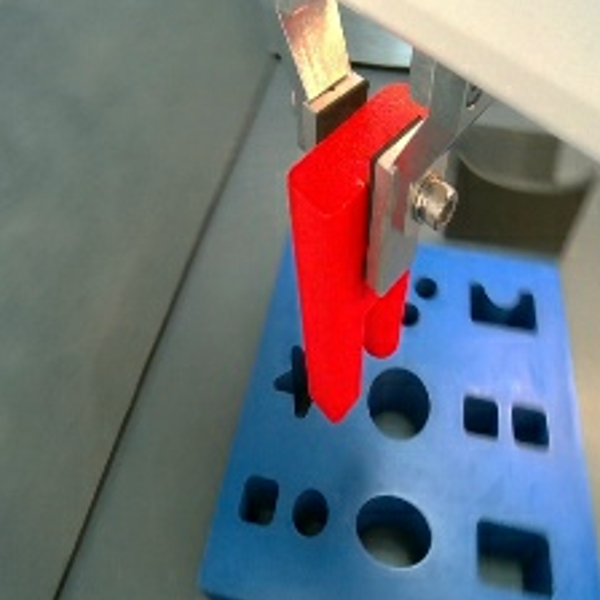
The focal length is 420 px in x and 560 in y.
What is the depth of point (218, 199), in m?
0.466
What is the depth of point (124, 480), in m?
0.322
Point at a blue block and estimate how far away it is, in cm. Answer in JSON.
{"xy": [470, 537], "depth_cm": 25.0}
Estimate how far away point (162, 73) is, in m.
0.426
